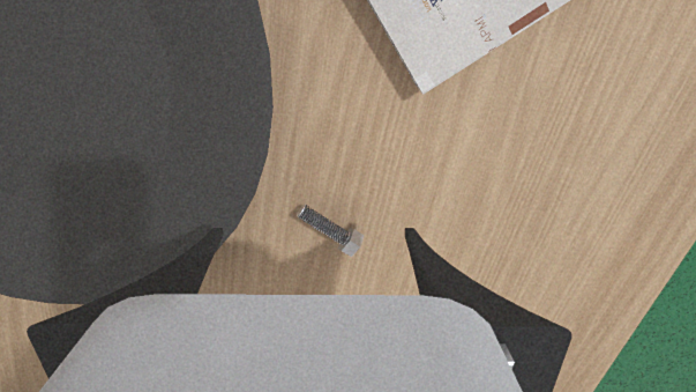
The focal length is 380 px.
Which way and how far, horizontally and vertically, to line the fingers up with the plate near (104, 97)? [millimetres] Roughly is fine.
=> 93 millimetres left, 46 millimetres up
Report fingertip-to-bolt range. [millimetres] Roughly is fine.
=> 33 millimetres
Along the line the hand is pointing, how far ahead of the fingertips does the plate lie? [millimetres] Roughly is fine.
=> 36 millimetres
